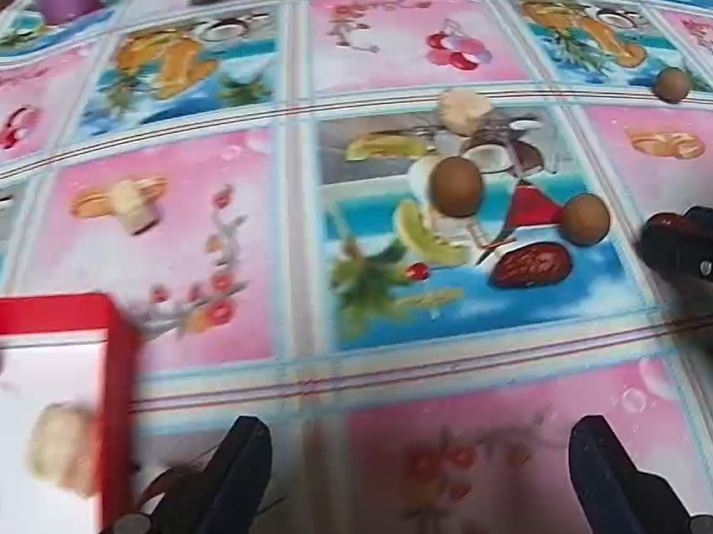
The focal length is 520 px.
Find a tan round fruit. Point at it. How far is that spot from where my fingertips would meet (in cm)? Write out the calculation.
Where the fingertips would meet: at (416, 428), depth ≈ 13.1 cm
Tan round fruit: at (583, 220), depth ≈ 19.8 cm
Forward = object depth - fingertip depth = 19.8 - 13.1 = 6.7 cm
Right of the fingertips ≈ 6.7 cm
Down from the fingertips ≈ -6.4 cm
Distance = sqrt(forward^2 + right^2 + down^2) = sqrt(6.7^2 + 6.7^2 + (-6.4)^2) = 11.4 cm
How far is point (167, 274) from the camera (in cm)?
19.3
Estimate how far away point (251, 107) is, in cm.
24.9
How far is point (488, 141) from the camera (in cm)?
24.3
